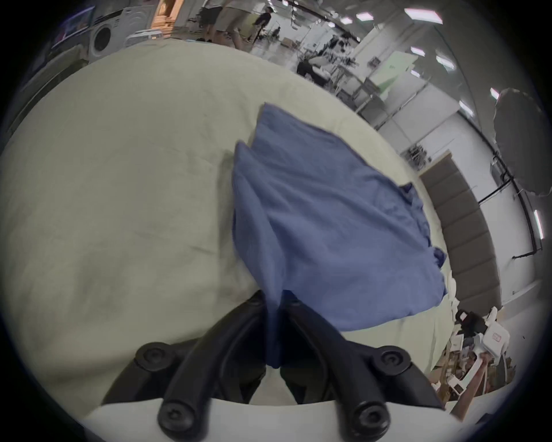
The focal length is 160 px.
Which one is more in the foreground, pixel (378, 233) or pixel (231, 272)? pixel (231, 272)
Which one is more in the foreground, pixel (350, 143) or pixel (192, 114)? pixel (192, 114)
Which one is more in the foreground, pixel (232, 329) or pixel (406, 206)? pixel (232, 329)
